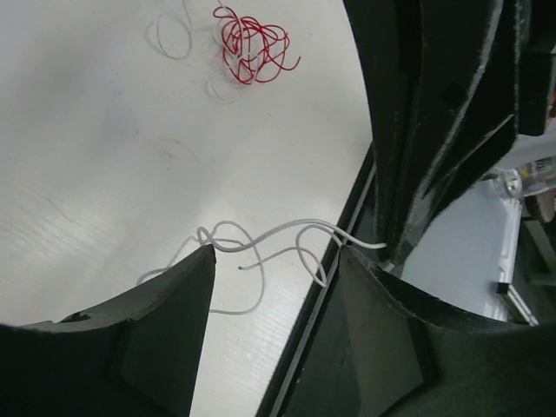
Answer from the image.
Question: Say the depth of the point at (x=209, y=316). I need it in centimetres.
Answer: Roughly 34.0 centimetres from the viewpoint.

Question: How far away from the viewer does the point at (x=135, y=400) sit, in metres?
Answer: The point at (x=135, y=400) sits about 0.071 metres away.

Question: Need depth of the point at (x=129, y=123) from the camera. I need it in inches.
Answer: Maybe 12.1 inches.

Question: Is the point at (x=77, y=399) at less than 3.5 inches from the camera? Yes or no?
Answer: yes

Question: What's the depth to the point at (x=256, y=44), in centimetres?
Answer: 41.1 centimetres or so.

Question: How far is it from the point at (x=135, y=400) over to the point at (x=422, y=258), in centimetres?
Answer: Just about 60.8 centimetres.

